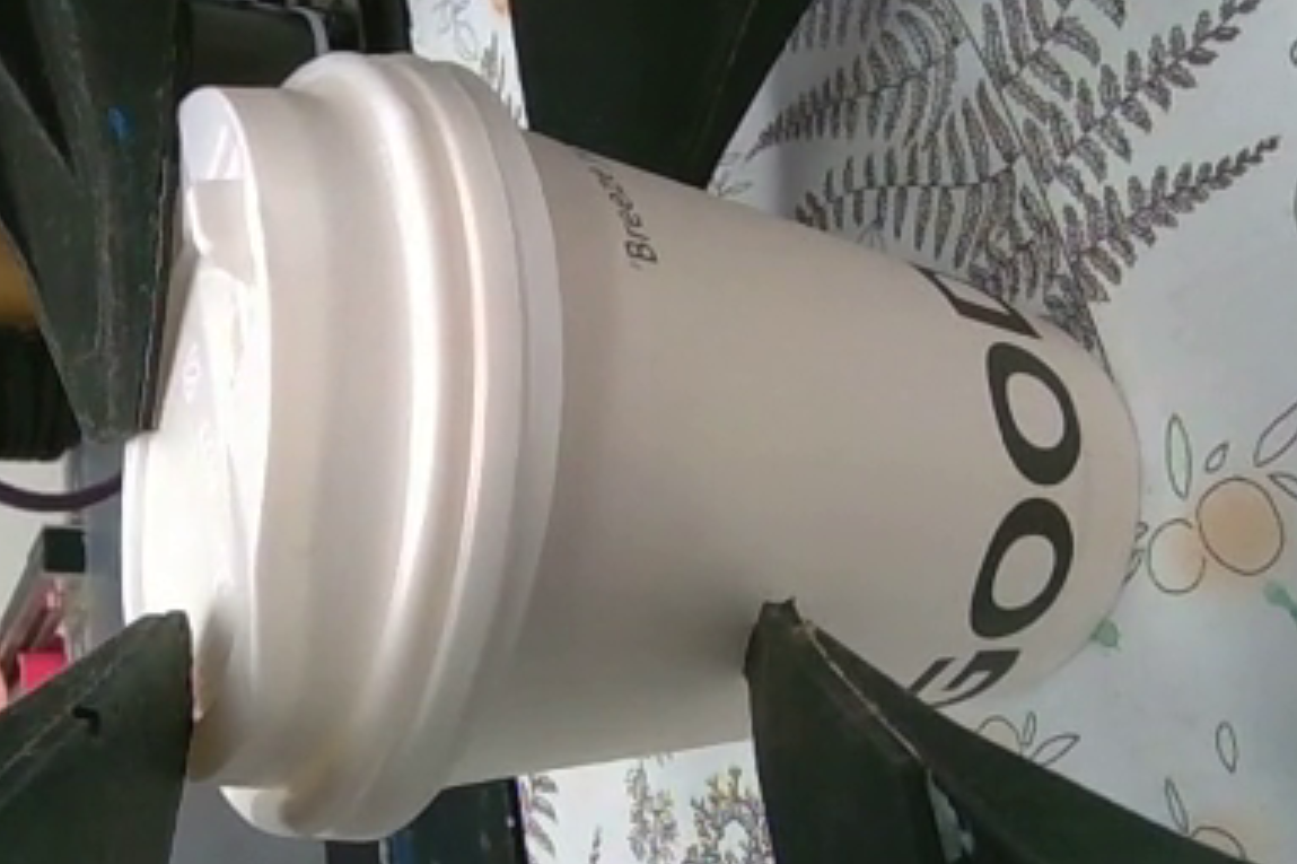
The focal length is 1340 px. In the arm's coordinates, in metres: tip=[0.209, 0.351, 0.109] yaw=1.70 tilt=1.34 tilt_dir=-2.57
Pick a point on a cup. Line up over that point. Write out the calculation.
Cup: at (523, 408)
Going straight down, the gripper lands at: (1014, 664)
Error right in the image ~ 0.031 m (measured parallel to the ground, though from here the point appears left of the landing spot)
Error up in the image ~ 0.019 m
Image right, in the arm's axes = (cos(yaw), sin(yaw)) = (cos(1.70), sin(1.70)) = (-0.129, 0.992)
Image up, in the arm's axes = (-sin(yaw), cos(yaw)) = (-0.992, -0.129)
Move = error right * image right + error up * image up = 0.031 * (-0.129, 0.992) + 0.019 * (-0.992, -0.129) = (-0.023, 0.028) m
Goal = tip + move = (0.209, 0.351) + (-0.023, 0.028) = (0.186, 0.379) m
Length of the move = sqrt((-0.023)**2 + 0.028**2) = 0.036 m
Lined up before moving (within 0.02 m)? 0.036 >= 0.02, so no
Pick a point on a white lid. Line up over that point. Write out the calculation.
White lid: at (340, 476)
Going straight down, the gripper lands at: (1014, 664)
Error right in the image ~ 0.022 m (measured parallel to the ground, though from here the point appears left of the landing spot)
Error up in the image ~ 0.013 m
Image right, in the arm's axes = (cos(yaw), sin(yaw)) = (cos(1.70), sin(1.70)) = (-0.129, 0.992)
Image up, in the arm's axes = (-sin(yaw), cos(yaw)) = (-0.992, -0.129)
Move = error right * image right + error up * image up = 0.022 * (-0.129, 0.992) + 0.013 * (-0.992, -0.129) = (-0.016, 0.020) m
Goal = tip + move = (0.209, 0.351) + (-0.016, 0.020) = (0.193, 0.371) m
Length of the move = sqrt((-0.016)**2 + 0.020**2) = 0.026 m
Lined up before moving (within 0.02 m)? 0.026 >= 0.02, so no
